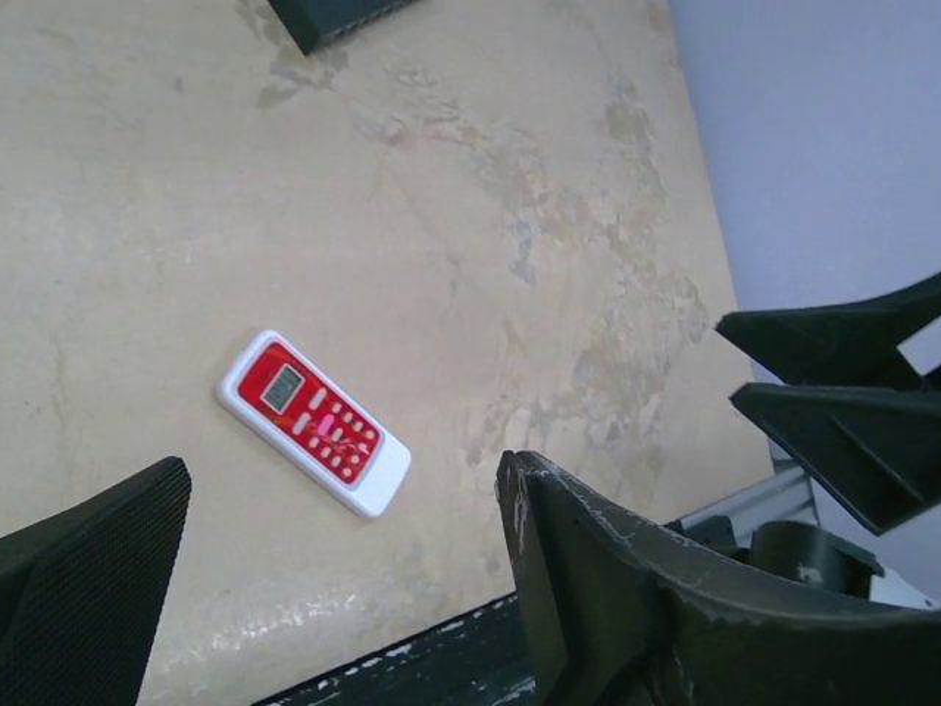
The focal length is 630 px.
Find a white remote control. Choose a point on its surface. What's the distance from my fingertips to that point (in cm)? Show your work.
Where the fingertips would meet: pixel (352, 462), depth ≈ 14.8 cm
White remote control: pixel (274, 390), depth ≈ 37.3 cm
Ahead = object depth - fingertip depth = 37.3 - 14.8 = 22.5 cm
Right of the fingertips ≈ -5.8 cm
Down from the fingertips ≈ -0.6 cm
Total distance = √(ahead² + right² + down²) = √(22.5² + (-5.8)² + (-0.6)²) = 23.2 cm
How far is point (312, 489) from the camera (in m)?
0.393
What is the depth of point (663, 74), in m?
0.730
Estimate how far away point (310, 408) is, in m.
0.383
